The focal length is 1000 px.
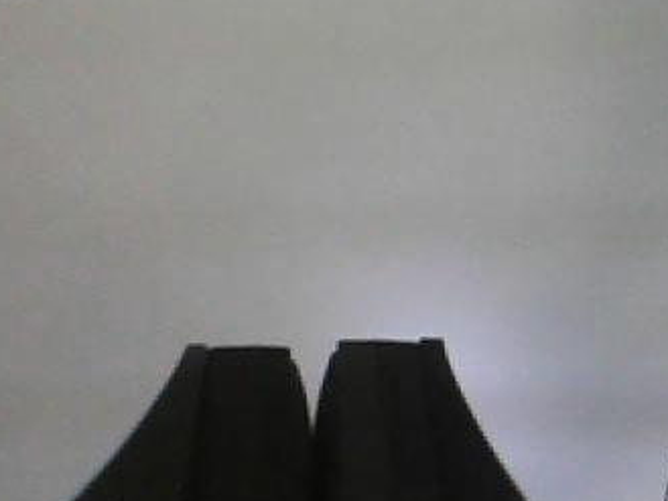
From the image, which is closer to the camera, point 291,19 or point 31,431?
point 291,19

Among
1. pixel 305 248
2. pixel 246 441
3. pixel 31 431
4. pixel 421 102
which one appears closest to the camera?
pixel 246 441

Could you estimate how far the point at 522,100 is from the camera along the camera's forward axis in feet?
1.360

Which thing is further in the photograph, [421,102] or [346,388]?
[421,102]

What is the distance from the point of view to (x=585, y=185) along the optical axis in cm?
45.7

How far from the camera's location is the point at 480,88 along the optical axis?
0.405m

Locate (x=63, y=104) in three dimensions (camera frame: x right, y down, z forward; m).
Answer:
(-0.098, -0.053, 0.359)

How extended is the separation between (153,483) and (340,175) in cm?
33.5

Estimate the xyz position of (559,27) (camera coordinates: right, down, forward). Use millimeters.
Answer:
(90, -89, 394)

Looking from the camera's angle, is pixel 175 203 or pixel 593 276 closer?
pixel 175 203

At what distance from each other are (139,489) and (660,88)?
1.276 feet

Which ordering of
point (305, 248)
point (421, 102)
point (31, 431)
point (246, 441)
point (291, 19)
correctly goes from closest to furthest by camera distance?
point (246, 441) → point (291, 19) → point (421, 102) → point (305, 248) → point (31, 431)

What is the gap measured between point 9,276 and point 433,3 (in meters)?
0.203

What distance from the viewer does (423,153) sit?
1.377 ft

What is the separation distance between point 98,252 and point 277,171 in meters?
0.081

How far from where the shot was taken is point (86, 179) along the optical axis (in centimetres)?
38.6

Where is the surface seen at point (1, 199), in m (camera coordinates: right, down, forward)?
(-0.128, -0.020, 0.383)

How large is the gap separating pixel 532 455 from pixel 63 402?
27.0 cm

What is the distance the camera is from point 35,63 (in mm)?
345

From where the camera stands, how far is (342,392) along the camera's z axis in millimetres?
98

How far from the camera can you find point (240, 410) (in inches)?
3.81

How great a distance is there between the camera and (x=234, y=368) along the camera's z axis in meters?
0.104

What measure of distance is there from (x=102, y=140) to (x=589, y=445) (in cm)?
35.6
